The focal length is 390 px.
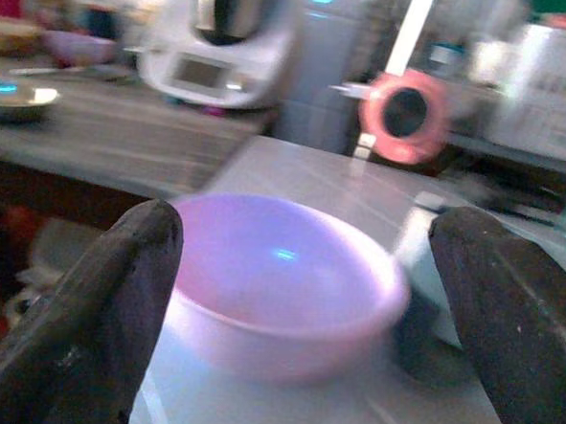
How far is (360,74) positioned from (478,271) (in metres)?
0.831

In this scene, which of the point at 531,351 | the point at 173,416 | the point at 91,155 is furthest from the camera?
the point at 91,155

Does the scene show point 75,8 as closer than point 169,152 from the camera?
No

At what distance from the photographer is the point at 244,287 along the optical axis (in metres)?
0.242

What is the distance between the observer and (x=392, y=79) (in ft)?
2.012

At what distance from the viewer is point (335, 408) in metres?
0.192

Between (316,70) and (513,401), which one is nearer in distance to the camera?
(513,401)

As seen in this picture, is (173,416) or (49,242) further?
(49,242)

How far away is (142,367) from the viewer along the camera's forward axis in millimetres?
74

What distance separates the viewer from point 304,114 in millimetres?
903

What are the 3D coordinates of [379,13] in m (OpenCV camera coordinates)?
(0.207, -0.424, 0.814)

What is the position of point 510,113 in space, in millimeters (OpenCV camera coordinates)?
(389, -169, 656)

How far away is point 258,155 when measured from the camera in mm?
571

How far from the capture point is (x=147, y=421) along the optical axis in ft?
0.551

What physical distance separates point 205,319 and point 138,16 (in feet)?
3.041

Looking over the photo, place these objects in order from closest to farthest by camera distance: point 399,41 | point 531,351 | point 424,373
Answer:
point 531,351 → point 424,373 → point 399,41

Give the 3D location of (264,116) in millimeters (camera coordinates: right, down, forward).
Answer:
(-38, -197, 789)

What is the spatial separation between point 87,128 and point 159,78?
0.976 feet

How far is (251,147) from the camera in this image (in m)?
0.601

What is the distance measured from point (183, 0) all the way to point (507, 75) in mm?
634

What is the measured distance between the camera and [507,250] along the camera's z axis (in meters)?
0.074

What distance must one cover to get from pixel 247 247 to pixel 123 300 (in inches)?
7.57
